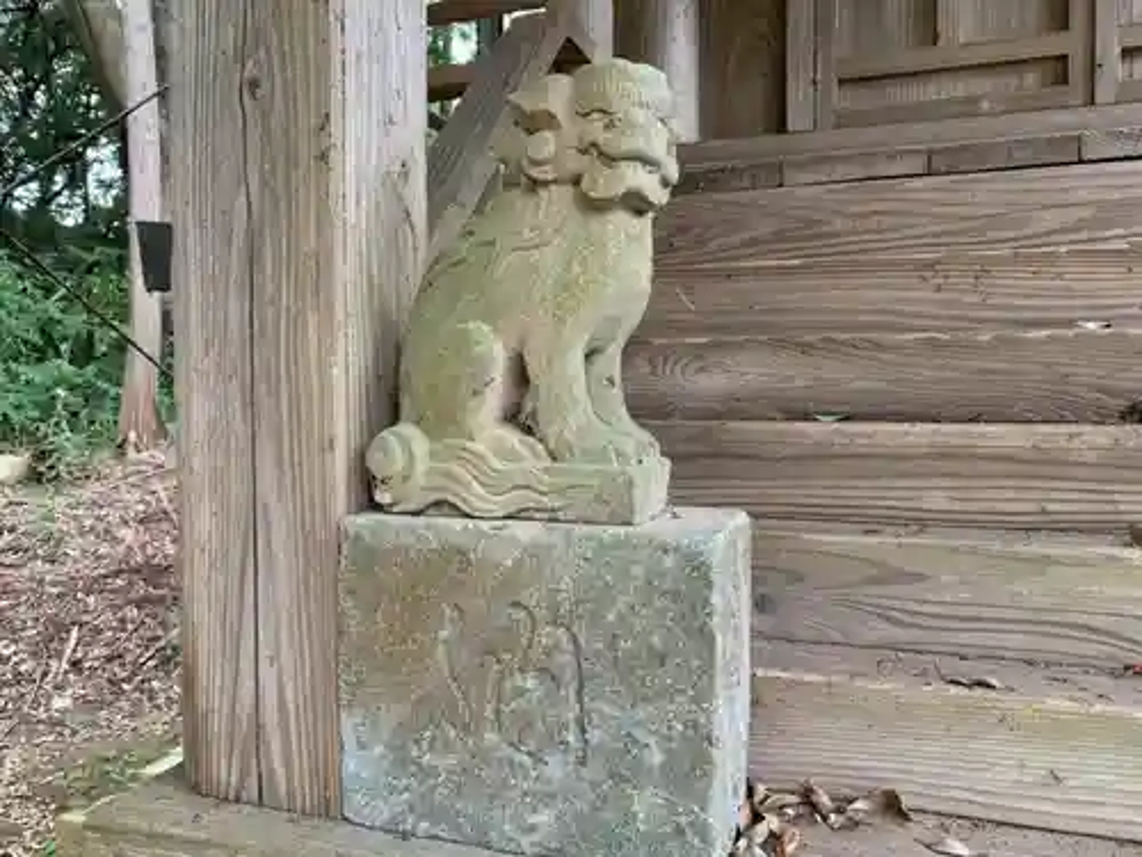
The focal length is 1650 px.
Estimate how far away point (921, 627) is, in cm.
197.0
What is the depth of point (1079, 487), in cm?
204.7
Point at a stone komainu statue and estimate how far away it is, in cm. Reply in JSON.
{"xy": [542, 321], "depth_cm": 171.1}
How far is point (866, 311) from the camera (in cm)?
247.5
